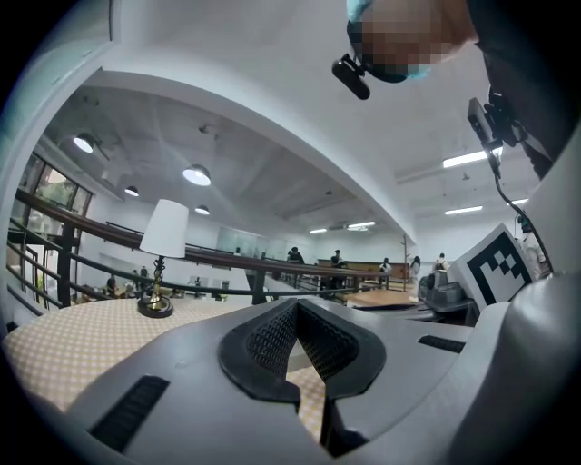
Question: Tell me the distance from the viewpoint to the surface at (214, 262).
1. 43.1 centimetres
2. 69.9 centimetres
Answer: 2

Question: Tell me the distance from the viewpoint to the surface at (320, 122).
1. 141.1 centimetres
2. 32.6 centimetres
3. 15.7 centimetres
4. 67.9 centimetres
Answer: 1

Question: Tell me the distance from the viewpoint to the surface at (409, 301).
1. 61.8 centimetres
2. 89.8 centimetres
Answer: 2

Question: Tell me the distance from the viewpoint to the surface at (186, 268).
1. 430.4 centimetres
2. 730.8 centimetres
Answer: 1

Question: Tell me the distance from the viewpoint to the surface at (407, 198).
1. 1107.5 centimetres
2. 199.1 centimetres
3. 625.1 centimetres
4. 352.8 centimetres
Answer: 4

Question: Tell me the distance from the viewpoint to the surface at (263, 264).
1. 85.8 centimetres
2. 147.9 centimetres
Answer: 1

